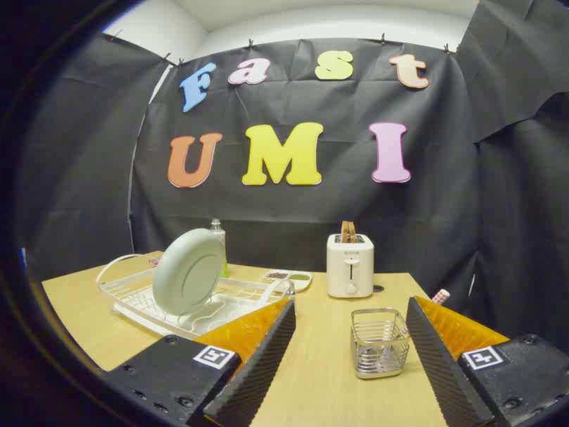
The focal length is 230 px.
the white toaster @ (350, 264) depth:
52 cm
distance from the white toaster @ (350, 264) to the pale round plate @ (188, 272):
38 cm
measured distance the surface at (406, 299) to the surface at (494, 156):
75 cm
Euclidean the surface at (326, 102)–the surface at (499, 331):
137 cm
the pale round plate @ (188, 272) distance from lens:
34 cm
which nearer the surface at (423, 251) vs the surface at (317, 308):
The surface at (317, 308)
